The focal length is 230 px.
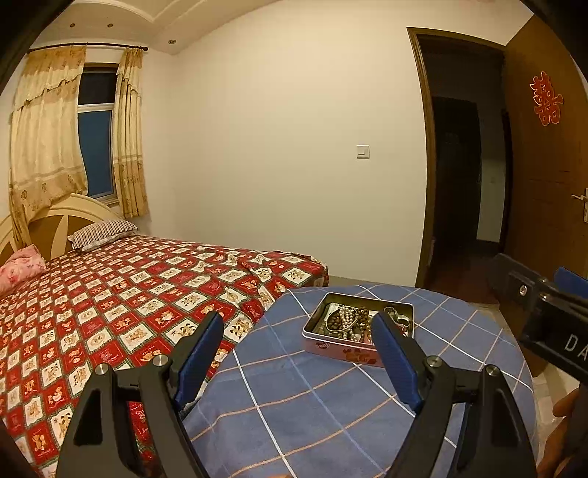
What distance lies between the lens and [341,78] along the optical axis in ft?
4.02

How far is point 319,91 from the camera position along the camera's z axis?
4.357 ft

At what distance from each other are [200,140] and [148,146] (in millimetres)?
611

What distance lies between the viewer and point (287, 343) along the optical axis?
412mm

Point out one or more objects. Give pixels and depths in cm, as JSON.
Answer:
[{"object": "red patterned cover", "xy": [110, 313], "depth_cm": 48.1}]

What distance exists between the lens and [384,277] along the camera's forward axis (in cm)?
160.4

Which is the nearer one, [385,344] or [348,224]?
[385,344]

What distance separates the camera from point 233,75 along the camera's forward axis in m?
1.52

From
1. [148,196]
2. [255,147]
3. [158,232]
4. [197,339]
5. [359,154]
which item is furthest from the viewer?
[158,232]

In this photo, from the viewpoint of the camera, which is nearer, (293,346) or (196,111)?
(293,346)

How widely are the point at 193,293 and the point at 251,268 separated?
0.22 meters

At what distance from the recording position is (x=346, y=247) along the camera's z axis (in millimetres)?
1653

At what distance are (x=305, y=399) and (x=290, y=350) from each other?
11.5cm

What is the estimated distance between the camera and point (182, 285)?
2.168ft

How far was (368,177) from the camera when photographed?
4.653 ft

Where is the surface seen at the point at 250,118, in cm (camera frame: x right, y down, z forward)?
(-37.7, -111.7, 161.7)

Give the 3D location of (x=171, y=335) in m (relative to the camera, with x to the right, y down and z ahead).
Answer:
(-0.271, 0.178, 0.414)

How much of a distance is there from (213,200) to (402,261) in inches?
68.89
